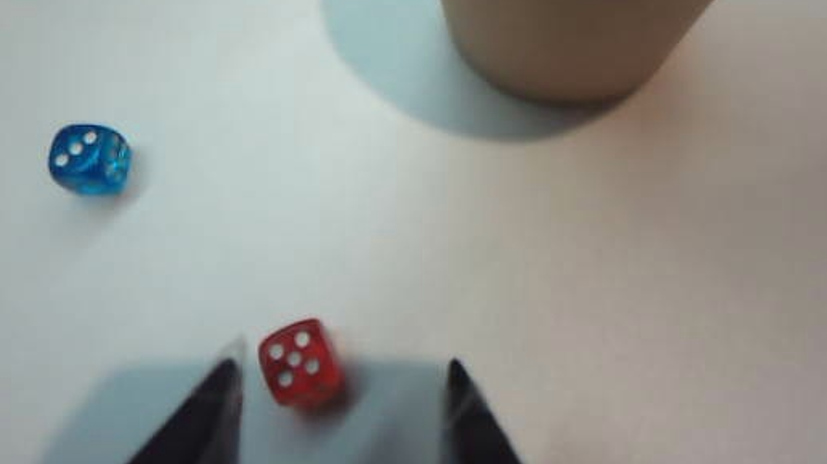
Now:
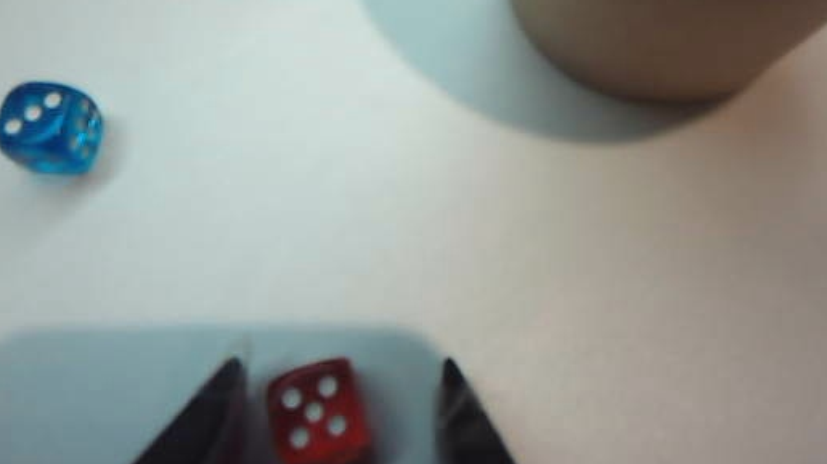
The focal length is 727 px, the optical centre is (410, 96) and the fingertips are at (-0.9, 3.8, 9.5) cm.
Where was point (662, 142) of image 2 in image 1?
[575, 137]
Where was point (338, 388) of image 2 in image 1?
[311, 340]
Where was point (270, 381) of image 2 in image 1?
[260, 343]
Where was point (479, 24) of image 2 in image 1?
[427, 53]
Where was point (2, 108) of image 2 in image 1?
[52, 146]
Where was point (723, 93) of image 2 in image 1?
[621, 93]
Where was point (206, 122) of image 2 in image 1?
[210, 146]
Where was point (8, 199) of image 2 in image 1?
[59, 218]
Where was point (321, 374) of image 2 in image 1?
[297, 331]
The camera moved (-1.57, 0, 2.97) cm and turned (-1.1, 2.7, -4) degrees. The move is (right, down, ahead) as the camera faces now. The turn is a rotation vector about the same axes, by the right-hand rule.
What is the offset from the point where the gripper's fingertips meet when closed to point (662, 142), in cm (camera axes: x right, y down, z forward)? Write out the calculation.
Match in image 1: (575, 137)
Lens distortion: small
With the camera's turn undone = (575, 137) rotated by (1.1, -2.7, 4) degrees = (536, 133)
Disparity in x = 536 − 662 = -126 px
Pixels from centre = 536 − 410 = 126 px
Depth = (focal length × move right − pixels from centre × move ahead) / disparity = (727 × (-1.57) − 126 × 2.97) / (-126) = (-1141.39 − 374.22) / (-126) = -1515.61 / (-126) = 12.0 cm
Right of the camera = (x − centre x) × depth / focal length = (662 − 410) × 12.0 / 727 = 4.2 cm
Down from the camera = (y − centre y) × depth / focal length = (142 − 96) × 12.0 / 727 = 0.8 cm
From the fingertips = (right, down, depth) − fingertips = (4.2, 0.8, 12.0) − (-0.9, 3.8, 9.5) = (5.1, -3.0, 2.5) cm
If I closed now, would that point be between the fingertips? no
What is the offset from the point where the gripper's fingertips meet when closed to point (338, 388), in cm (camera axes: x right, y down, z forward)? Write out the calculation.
Match in image 1: (311, 340)
Lens distortion: small
With the camera's turn undone = (311, 340) rotated by (1.1, -2.7, 4) degrees = (260, 318)
Disparity in x = 260 − 338 = -78 px
Pixels from centre = 260 − 410 = -150 px
Depth = (focal length × move right − pixels from centre × move ahead) / disparity = (727 × (-1.57) − (-150) × 2.97) / (-78) = (-1141.39 − (-445.5)) / (-78) = -695.89 / (-78) = 8.9 cm
Right of the camera = (x − centre x) × depth / focal length = (338 − 410) × 8.9 / 727 = -0.9 cm
Down from the camera = (y − centre y) × depth / focal length = (388 − 96) × 8.9 / 727 = 3.6 cm
From the fingertips = (right, down, depth) − fingertips = (-0.9, 3.6, 8.9) − (-0.9, 3.8, 9.5) = (0.0, -0.2, -0.6) cm
If I closed now, would that point be between the fingertips? yes
